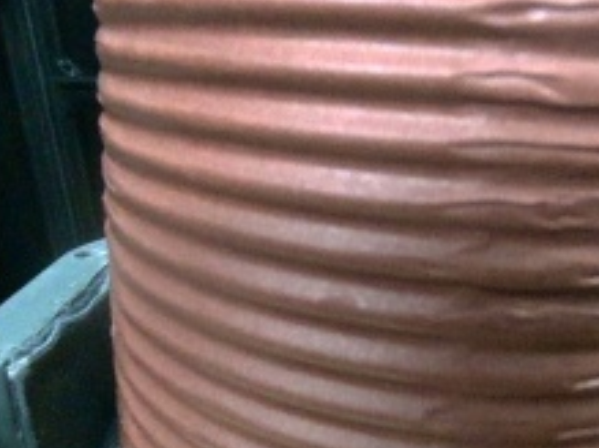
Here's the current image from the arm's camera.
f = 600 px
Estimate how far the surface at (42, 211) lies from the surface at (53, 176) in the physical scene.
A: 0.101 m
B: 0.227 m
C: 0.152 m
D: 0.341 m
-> A
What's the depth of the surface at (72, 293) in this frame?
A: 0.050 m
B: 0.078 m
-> B
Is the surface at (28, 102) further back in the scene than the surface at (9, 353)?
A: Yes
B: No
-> A
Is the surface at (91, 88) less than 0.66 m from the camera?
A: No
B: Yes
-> A
